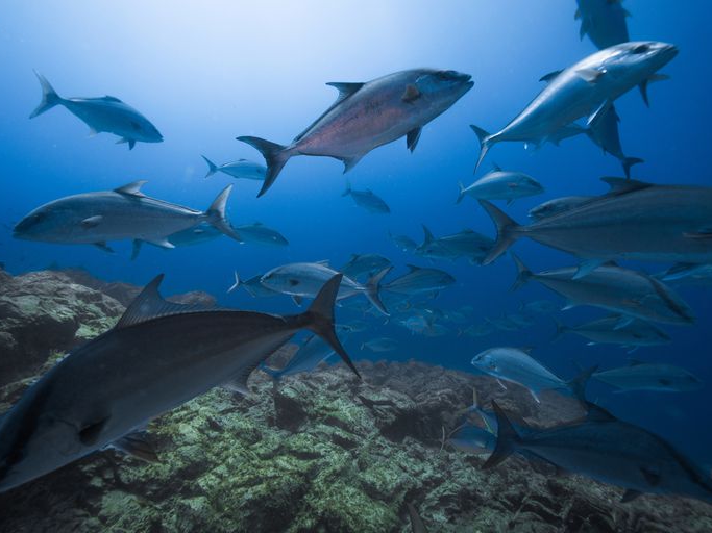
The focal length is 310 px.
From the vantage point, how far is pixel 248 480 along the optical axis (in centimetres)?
282

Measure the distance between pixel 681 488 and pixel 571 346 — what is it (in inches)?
2009

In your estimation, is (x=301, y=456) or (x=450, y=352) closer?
(x=301, y=456)

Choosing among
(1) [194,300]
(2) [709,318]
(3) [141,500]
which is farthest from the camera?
(2) [709,318]

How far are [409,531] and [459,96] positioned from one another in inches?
150

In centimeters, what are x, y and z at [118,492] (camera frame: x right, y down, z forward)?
(-190, 182, 252)

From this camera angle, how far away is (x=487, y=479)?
384cm

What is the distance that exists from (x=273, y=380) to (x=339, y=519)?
2429mm

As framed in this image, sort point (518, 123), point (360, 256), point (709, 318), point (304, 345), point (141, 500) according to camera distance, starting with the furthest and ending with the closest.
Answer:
point (709, 318), point (360, 256), point (304, 345), point (518, 123), point (141, 500)

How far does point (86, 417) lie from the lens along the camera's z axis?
1256 millimetres

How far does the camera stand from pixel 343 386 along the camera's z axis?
5.78 metres

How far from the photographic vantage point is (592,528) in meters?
3.02

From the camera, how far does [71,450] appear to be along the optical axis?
4.10 feet

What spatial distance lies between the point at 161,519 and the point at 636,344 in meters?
6.90

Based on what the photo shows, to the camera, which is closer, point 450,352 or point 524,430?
point 524,430

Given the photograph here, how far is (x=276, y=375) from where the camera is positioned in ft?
14.1

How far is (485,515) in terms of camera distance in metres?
3.16

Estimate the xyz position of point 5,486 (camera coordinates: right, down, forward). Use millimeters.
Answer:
(-1276, 804, 1149)

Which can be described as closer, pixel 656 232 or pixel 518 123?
pixel 656 232

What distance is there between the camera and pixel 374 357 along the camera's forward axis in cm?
3530

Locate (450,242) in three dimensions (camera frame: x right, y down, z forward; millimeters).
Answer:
(1885, -483, 6234)

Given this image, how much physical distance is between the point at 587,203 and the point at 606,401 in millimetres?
35421

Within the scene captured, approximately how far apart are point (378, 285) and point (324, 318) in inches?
120
